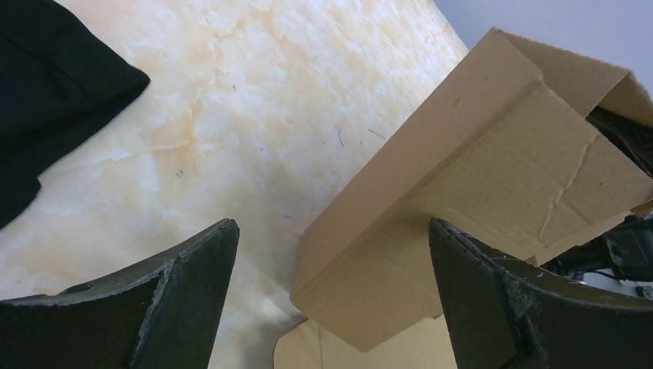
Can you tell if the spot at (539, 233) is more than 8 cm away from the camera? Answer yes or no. Yes
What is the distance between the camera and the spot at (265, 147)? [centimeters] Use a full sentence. The spot at (265, 147) appears at a camera distance of 26.3 cm.
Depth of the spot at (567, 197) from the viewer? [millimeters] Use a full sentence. The spot at (567, 197) appears at a camera distance of 131 mm.
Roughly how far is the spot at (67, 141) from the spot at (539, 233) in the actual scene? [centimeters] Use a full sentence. The spot at (67, 141) and the spot at (539, 233) are 23.7 cm apart.
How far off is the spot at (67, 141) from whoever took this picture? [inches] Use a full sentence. The depth of the spot at (67, 141) is 6.9 in.
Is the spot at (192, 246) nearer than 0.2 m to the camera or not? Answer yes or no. Yes
